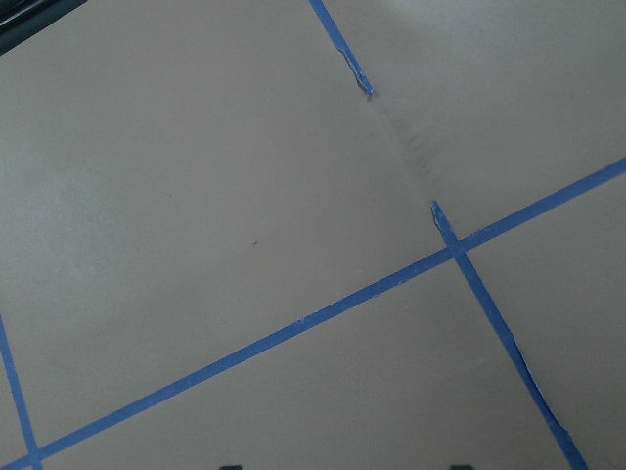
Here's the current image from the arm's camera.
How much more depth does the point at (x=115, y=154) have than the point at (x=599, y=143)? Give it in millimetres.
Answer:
89
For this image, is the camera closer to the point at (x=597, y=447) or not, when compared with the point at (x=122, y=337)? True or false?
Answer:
True
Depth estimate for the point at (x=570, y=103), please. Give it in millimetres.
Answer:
351
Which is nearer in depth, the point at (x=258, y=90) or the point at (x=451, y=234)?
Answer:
point at (x=451, y=234)
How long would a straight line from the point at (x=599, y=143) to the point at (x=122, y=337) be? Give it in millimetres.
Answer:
418
